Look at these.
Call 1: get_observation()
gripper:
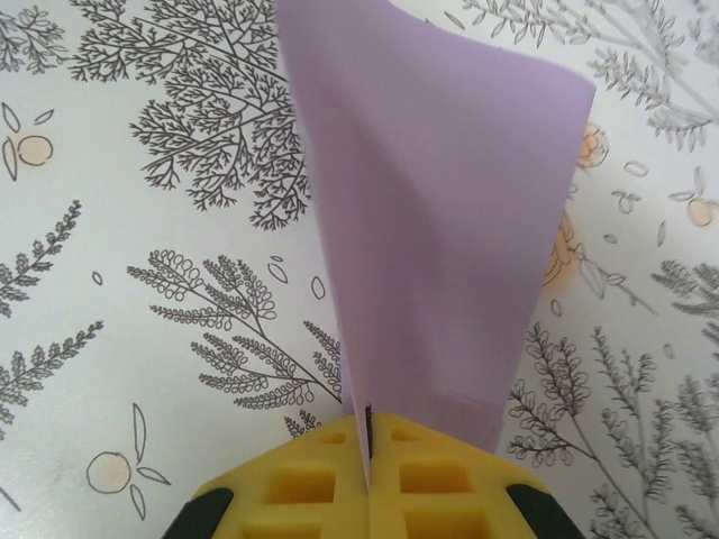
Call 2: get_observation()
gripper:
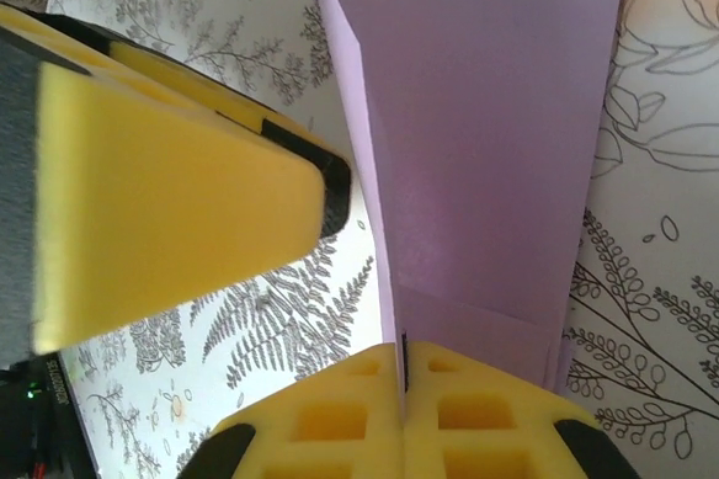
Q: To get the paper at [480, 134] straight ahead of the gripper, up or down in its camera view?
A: Up
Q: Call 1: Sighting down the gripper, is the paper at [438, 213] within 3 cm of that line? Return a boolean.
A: False
